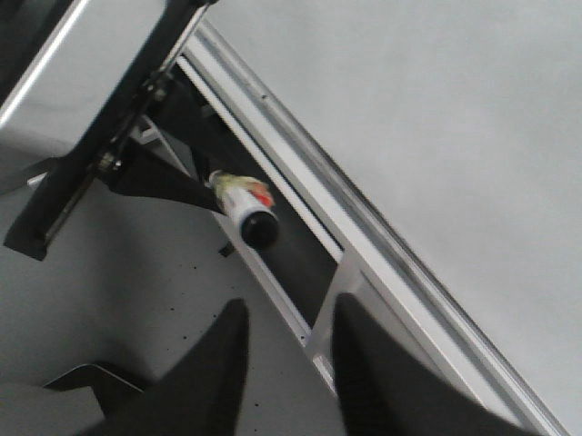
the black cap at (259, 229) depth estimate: 17.8 cm
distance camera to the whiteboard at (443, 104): 19.3 cm
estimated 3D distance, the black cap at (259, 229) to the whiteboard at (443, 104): 9.6 cm
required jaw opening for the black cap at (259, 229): 1.5 cm
